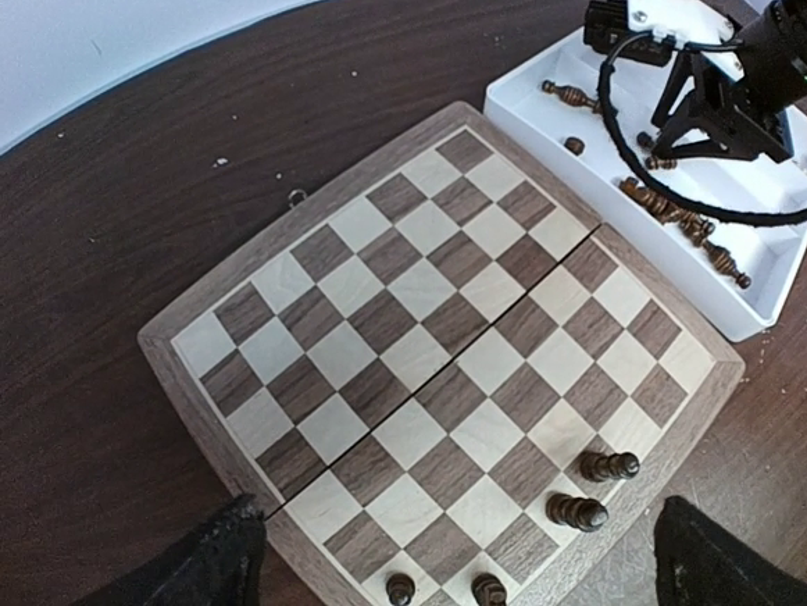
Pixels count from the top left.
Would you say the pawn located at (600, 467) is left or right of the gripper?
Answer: right
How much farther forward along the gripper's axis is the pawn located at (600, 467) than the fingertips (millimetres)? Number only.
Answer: 102
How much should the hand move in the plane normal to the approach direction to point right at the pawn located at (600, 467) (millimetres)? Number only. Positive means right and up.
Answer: (72, -91)
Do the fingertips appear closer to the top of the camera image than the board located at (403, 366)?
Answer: no
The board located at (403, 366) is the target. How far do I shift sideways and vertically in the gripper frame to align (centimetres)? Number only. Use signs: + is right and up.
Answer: (-3.3, -6.1)
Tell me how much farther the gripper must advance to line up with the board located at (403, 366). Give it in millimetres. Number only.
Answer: 153
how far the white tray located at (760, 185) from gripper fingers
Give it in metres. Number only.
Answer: 0.422
